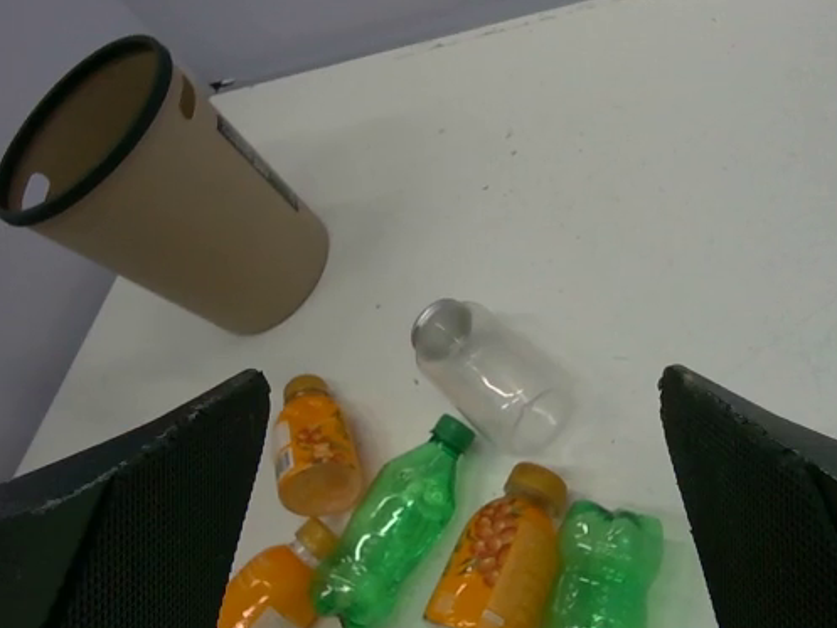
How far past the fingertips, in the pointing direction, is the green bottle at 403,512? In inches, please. 3.6
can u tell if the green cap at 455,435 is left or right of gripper left
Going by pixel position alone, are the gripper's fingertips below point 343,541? nope
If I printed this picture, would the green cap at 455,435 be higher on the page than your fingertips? nope
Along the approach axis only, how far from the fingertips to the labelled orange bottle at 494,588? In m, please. 0.027
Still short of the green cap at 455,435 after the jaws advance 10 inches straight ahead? nope
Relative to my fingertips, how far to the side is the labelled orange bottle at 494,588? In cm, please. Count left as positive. -1.4
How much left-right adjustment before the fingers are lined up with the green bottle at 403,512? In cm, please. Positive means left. 4.6
